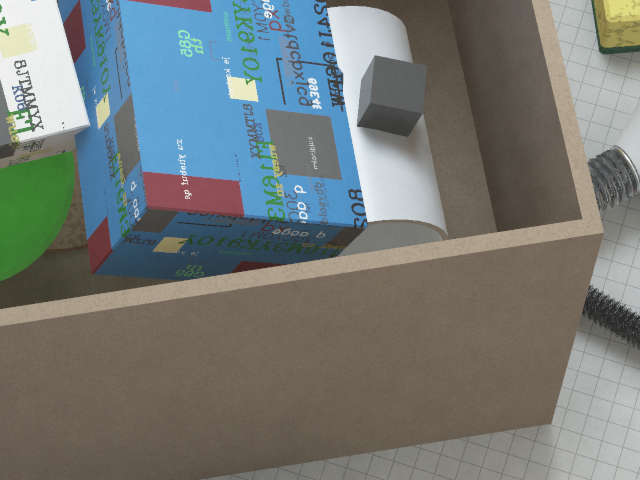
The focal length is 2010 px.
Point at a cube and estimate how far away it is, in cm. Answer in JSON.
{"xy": [391, 95], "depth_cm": 88.8}
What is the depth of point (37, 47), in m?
0.781
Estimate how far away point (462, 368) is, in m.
0.838
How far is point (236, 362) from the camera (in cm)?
78.9
